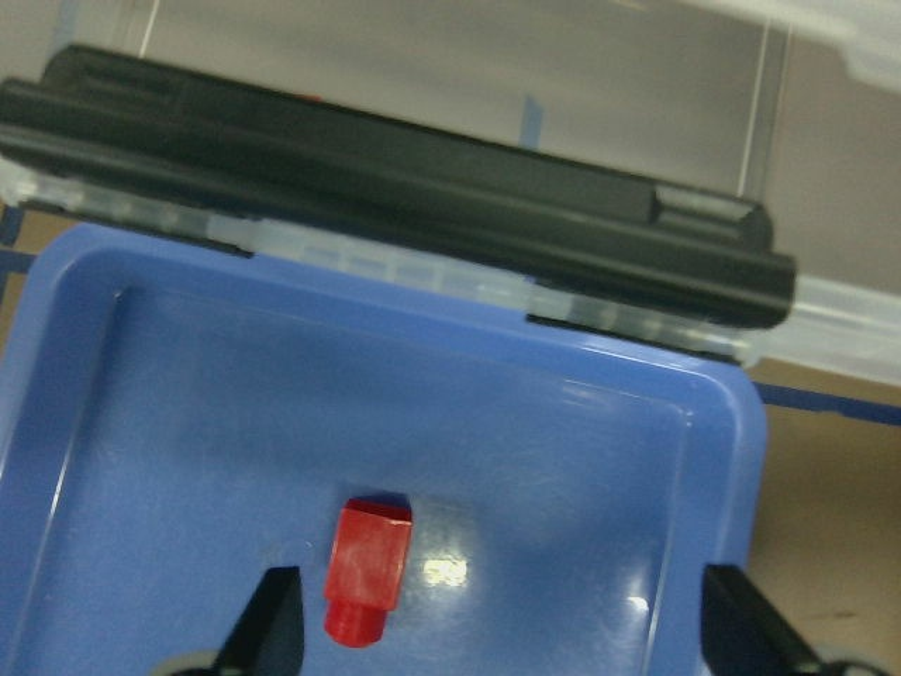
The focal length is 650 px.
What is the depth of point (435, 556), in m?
0.304
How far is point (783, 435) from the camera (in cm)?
32.3
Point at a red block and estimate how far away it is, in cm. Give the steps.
Location: (373, 534)
Edge pixels: (330, 567), (400, 582)
Span in the image = √((400 − 330)² + (582 − 567)²) = 72 px
Physical span ≈ 3.0 cm
Depth = focal length × physical span / span in the image = 650 × 3.0 / 72 = 27.1 cm
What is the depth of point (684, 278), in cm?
14.6
